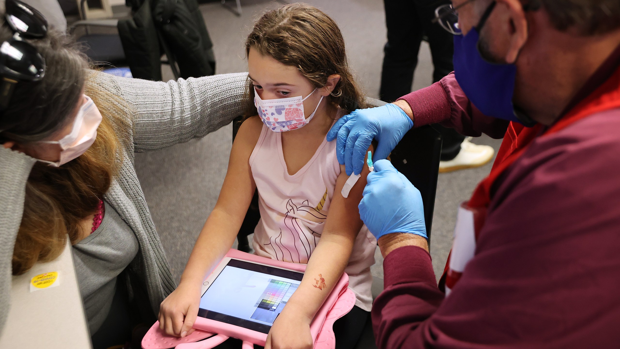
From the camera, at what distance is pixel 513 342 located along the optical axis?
52 centimetres

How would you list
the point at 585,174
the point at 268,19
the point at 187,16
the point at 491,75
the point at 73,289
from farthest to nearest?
the point at 187,16
the point at 268,19
the point at 73,289
the point at 491,75
the point at 585,174

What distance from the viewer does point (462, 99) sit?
1.12 meters

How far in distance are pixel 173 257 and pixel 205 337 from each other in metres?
1.19

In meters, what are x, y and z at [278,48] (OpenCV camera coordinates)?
(-0.08, -0.31, 1.08)

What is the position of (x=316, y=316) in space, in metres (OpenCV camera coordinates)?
(0.01, 0.34, 1.04)

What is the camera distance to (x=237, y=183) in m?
1.28

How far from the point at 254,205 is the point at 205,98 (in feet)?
1.20

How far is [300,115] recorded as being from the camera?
1.15 metres

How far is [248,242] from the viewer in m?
1.76

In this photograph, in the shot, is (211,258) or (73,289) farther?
(211,258)

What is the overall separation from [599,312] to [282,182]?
34.1 inches

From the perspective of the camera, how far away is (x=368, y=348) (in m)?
1.10

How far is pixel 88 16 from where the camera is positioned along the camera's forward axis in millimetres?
4422

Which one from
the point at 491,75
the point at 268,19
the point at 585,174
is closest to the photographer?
the point at 585,174

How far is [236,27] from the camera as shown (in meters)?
4.62

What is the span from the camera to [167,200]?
2.54m

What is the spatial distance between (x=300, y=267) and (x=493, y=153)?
1.94 meters

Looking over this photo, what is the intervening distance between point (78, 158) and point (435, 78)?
195cm

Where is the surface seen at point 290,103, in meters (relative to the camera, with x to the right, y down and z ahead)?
(-0.05, -0.18, 1.13)

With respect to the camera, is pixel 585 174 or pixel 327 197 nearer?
pixel 585 174

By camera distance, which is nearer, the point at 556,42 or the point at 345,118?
the point at 556,42

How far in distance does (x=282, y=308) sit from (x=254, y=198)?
43 centimetres
